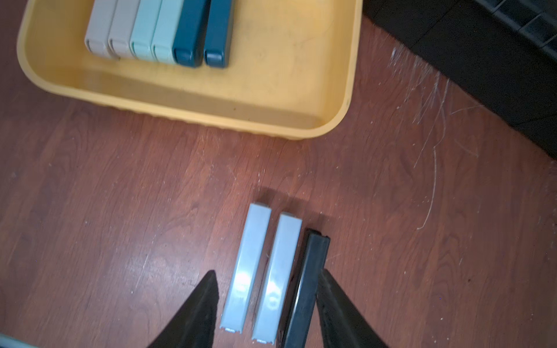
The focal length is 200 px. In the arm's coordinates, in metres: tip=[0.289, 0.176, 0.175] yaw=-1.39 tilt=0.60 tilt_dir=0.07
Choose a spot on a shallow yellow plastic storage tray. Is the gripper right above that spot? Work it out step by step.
Shallow yellow plastic storage tray: at (281, 92)
Spot straight below the gripper: (263, 235)
Offset right in the image ≈ 0.025 m
Offset up in the image ≈ 0.181 m
Image right, in the arm's axes = (cos(yaw), sin(yaw)) = (cos(-1.39), sin(-1.39)) = (0.180, -0.984)
Image up, in the arm's axes = (-sin(yaw), cos(yaw)) = (0.984, 0.180)
Move = offset right · image right + offset up · image up = 0.025 · (0.180, -0.984) + 0.181 · (0.984, 0.180) = (0.183, 0.008) m
Goal = tip + move = (0.289, 0.176) + (0.183, 0.008) = (0.472, 0.184) m
Distance to move = √(0.183² + 0.008²) = 0.183 m
Lined up (within 0.02 m)? 0.183 ≥ 0.02, so no
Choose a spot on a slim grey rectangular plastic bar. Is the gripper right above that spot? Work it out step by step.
Slim grey rectangular plastic bar: at (233, 318)
Spot straight below the gripper: (263, 235)
Offset right in the image ≈ -0.030 m
Offset up in the image ≈ -0.083 m
Image right, in the arm's axes = (cos(yaw), sin(yaw)) = (cos(-1.39), sin(-1.39)) = (0.180, -0.984)
Image up, in the arm's axes = (-sin(yaw), cos(yaw)) = (0.984, 0.180)
Move = offset right · image right + offset up · image up = -0.030 · (0.180, -0.984) + (-0.083) · (0.984, 0.180) = (-0.087, 0.015) m
Goal = tip + move = (0.289, 0.176) + (-0.087, 0.015) = (0.202, 0.191) m
Distance to move = √((-0.087)² + 0.015²) = 0.088 m
Lined up (within 0.02 m)? 0.088 ≥ 0.02, so no
